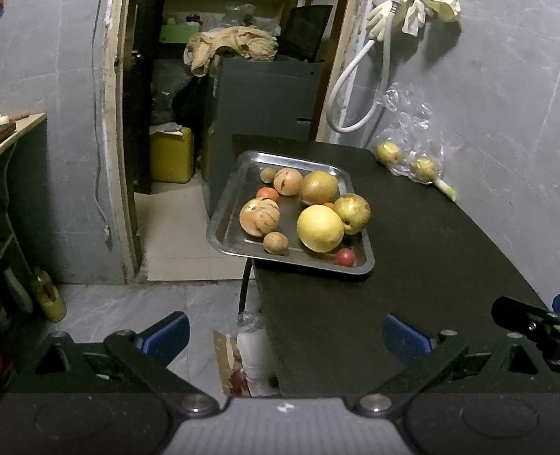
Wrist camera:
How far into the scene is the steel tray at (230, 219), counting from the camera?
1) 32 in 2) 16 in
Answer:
2)
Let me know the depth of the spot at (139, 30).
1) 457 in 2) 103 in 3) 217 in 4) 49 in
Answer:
4)
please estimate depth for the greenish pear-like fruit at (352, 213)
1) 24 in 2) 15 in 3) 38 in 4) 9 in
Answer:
2)
